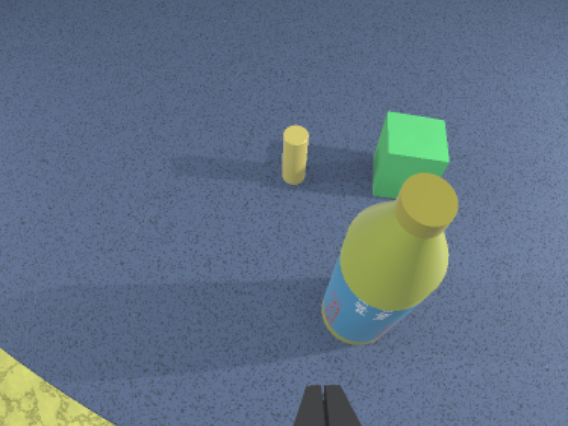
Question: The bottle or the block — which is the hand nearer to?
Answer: the bottle

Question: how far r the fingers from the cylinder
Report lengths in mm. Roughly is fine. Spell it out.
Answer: three hundred three millimetres

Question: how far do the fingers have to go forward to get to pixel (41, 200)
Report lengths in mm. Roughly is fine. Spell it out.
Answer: three hundred twenty millimetres

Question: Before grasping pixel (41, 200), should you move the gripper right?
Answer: no

